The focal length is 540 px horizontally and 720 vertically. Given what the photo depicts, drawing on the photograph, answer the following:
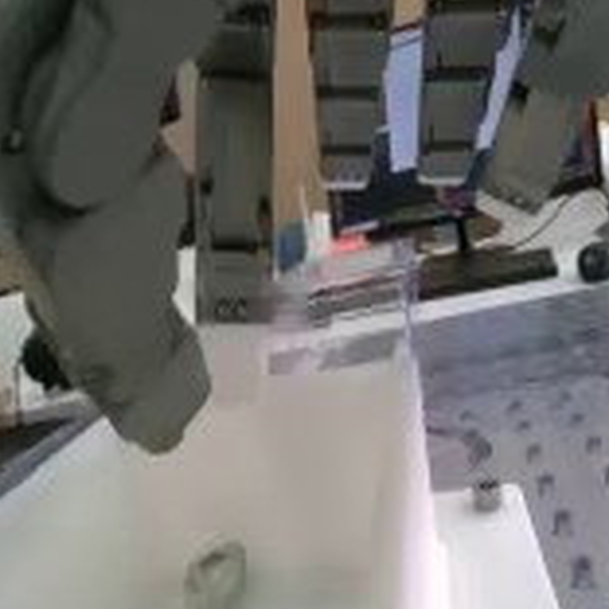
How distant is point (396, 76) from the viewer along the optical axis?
3.678 feet

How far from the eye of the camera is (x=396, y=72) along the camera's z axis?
112.1 centimetres

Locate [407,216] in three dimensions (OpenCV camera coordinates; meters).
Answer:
(0.216, -0.137, 1.119)

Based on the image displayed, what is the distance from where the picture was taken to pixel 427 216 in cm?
110.5

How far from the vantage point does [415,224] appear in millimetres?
1115

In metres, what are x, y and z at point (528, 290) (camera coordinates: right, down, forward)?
(0.345, -0.016, 0.815)

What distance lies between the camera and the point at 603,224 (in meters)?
1.112

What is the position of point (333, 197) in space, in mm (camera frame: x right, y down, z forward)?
(64, -175, 1174)

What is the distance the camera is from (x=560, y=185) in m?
1.020

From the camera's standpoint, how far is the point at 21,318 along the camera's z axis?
122.3 cm

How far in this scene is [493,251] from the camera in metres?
1.087

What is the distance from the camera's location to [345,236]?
1.165 m
